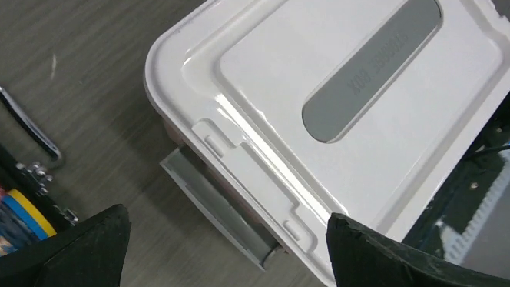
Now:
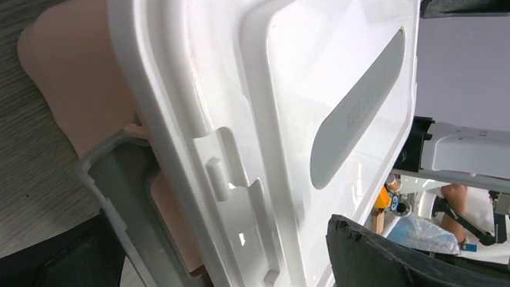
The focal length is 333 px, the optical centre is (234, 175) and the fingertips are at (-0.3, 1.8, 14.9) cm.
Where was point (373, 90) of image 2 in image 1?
[388, 54]
